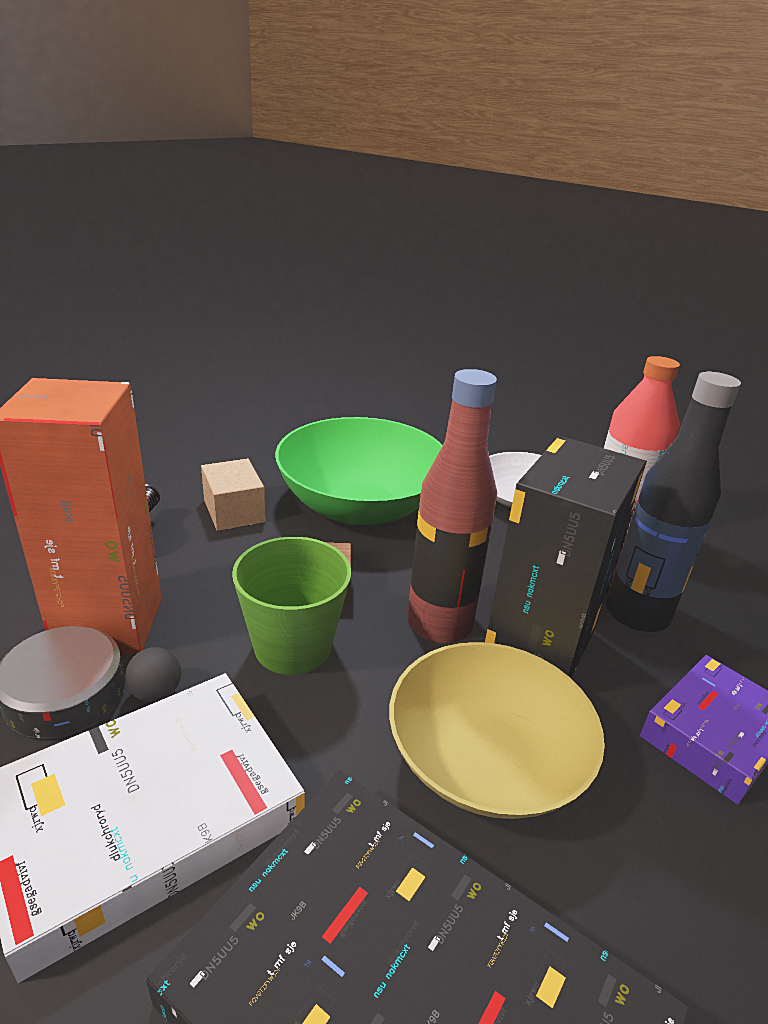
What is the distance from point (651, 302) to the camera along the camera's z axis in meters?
1.59

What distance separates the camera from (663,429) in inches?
25.83

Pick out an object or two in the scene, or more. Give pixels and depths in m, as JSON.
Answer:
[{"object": "bowl", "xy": [496, 730], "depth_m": 0.508}]

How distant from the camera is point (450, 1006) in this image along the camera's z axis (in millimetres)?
333

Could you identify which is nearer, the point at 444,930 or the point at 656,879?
the point at 444,930

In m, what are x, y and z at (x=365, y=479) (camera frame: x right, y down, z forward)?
(-0.022, -0.038, 0.804)

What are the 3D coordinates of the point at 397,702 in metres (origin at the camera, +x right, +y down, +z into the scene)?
(0.010, 0.135, 0.484)

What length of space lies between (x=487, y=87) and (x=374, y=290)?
265.9 cm

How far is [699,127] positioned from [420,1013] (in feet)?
11.97

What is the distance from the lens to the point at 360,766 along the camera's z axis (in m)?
0.48

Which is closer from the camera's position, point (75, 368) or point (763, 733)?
point (763, 733)

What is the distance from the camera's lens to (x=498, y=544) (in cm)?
71.9

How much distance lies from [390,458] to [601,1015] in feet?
1.89

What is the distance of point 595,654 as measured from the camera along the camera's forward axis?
589 mm

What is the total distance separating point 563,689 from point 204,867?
27.4 cm

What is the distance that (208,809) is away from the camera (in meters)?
0.41

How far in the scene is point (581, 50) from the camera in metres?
3.20

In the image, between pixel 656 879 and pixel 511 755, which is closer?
pixel 656 879
